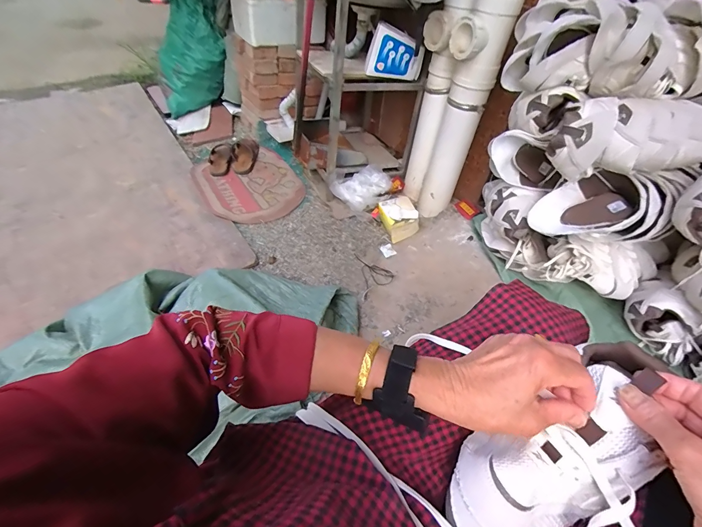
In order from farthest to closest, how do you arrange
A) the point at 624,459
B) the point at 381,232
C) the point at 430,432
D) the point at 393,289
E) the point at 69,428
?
the point at 381,232 > the point at 393,289 > the point at 430,432 > the point at 624,459 > the point at 69,428

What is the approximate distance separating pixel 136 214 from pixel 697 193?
1.523m

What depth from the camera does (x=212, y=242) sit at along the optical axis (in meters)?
1.111

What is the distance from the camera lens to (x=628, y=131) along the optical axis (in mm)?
620

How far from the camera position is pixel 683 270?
29.30 inches

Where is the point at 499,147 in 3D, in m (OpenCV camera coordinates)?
(0.350, -0.273, 0.791)

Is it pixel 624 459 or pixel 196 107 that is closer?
pixel 624 459

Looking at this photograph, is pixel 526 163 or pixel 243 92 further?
pixel 243 92

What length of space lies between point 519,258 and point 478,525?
75.4 cm

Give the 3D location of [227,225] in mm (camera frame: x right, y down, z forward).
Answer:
(-420, -128, 1140)

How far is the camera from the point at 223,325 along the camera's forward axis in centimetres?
28.8

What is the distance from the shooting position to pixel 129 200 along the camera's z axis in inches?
48.24

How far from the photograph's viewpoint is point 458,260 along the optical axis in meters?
1.005

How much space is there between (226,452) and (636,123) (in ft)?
2.746

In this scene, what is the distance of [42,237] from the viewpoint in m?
1.105

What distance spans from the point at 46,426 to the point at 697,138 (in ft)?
3.318

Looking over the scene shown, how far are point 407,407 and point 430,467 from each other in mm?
139

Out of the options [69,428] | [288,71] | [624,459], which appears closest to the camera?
[69,428]

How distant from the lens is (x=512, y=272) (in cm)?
96.9

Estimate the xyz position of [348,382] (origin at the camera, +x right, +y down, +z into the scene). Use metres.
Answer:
(-0.002, 0.102, 0.287)

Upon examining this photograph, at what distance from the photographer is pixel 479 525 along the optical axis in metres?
0.296

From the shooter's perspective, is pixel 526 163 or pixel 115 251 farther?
pixel 115 251

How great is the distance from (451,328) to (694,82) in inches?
27.94
